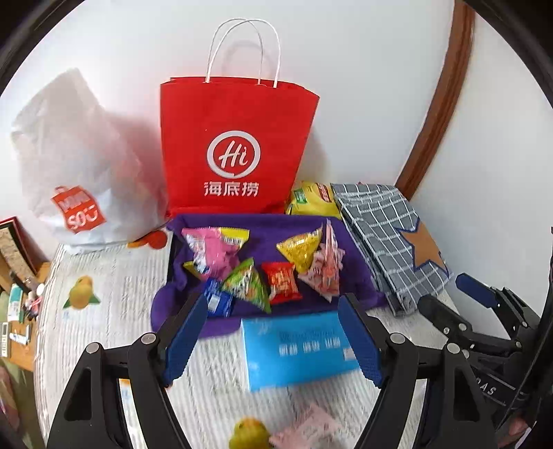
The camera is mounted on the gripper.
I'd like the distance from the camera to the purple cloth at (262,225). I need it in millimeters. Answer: 406
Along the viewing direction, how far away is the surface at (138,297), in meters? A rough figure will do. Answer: 0.27
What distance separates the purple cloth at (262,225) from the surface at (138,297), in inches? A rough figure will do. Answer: 10
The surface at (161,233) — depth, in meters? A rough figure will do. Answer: 0.37
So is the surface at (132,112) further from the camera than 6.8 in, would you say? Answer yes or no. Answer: Yes
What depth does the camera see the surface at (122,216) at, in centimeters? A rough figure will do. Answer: 28
